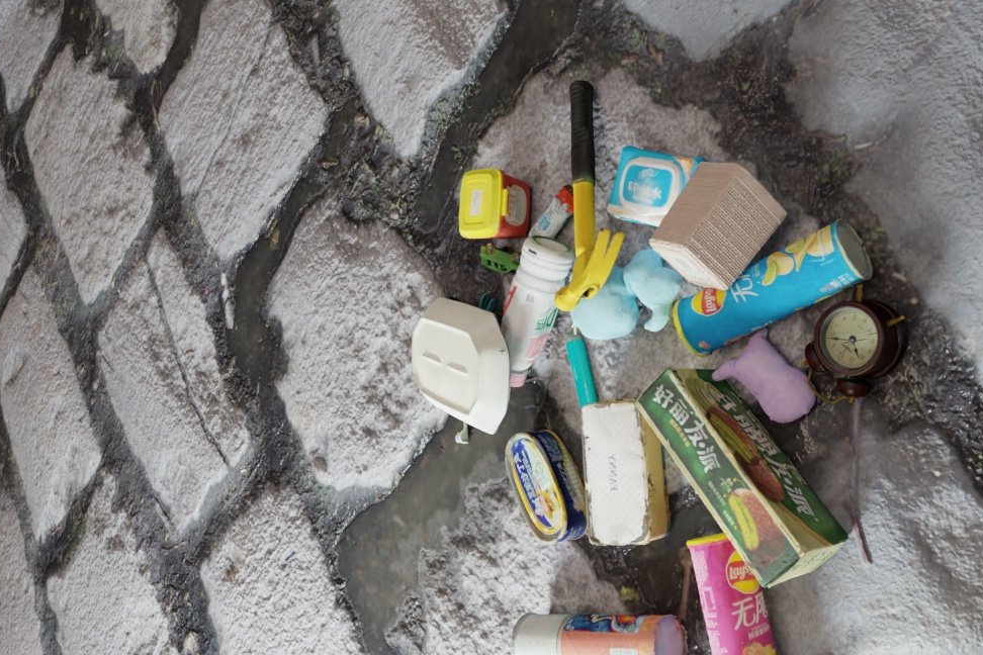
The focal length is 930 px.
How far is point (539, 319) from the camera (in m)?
1.167
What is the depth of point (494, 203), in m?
1.204
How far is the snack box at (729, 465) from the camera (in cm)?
97.8
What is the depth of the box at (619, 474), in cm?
109.5
